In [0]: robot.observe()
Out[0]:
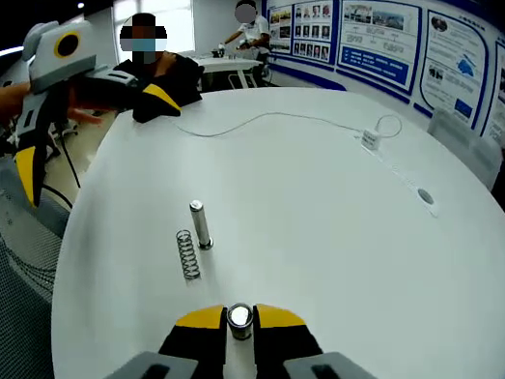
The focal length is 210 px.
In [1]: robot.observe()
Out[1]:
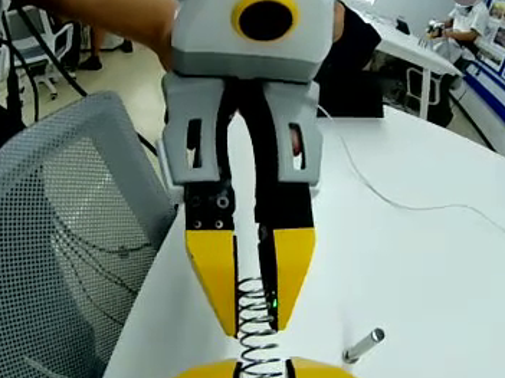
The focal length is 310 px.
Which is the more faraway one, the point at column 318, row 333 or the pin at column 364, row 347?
point at column 318, row 333
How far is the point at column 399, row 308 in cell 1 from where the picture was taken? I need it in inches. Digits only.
11.3
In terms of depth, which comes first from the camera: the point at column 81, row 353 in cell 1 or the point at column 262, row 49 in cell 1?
point at column 262, row 49 in cell 1
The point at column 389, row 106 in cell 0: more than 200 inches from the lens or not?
no
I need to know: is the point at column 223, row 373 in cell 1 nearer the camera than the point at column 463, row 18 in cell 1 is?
yes
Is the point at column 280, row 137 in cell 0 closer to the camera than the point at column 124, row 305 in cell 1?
no
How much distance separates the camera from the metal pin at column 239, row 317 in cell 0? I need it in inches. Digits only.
4.1
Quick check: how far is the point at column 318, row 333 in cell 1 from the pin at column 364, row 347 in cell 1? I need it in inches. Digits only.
2.1
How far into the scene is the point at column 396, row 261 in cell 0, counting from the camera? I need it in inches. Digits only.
7.3
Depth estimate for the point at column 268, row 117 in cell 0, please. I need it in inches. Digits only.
18.9
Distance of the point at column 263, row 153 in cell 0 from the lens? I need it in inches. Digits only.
13.5
